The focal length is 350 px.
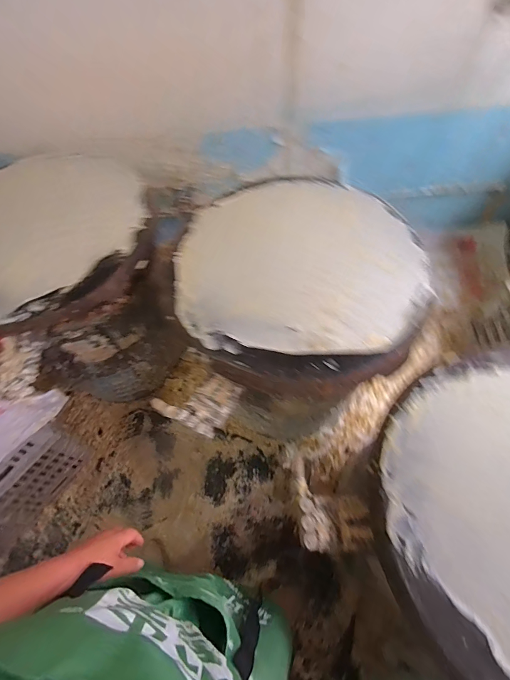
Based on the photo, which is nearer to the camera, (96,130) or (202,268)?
(202,268)

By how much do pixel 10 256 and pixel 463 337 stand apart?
169.9 centimetres

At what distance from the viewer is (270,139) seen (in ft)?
4.457

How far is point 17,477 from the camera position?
3.586ft

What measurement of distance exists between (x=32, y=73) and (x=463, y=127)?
1.610 metres

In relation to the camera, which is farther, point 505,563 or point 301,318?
point 301,318

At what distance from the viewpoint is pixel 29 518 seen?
127.8cm

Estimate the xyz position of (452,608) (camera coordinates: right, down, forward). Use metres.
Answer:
(0.305, 0.415, 0.543)

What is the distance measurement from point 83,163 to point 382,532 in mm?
1173

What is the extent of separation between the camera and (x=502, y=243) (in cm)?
179.7

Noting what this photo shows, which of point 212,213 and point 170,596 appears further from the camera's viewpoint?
point 212,213

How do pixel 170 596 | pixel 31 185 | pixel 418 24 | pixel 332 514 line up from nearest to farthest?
pixel 170 596 → pixel 332 514 → pixel 31 185 → pixel 418 24

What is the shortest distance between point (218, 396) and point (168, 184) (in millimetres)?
1106

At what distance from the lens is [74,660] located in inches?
8.50

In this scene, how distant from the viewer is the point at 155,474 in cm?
139.8

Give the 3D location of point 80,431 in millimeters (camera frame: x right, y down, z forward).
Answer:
(-704, 371, 1419)

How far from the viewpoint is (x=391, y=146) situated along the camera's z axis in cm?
144.9

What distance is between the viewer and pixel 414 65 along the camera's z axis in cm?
122.5

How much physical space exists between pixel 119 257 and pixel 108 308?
0.520 feet

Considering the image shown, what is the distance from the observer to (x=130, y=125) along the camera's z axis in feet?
4.672

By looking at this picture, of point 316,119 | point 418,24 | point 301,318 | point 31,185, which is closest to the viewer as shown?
point 301,318

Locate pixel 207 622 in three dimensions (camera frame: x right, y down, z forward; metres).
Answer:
(-0.066, 0.387, 0.480)

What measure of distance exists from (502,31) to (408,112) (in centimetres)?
32.0
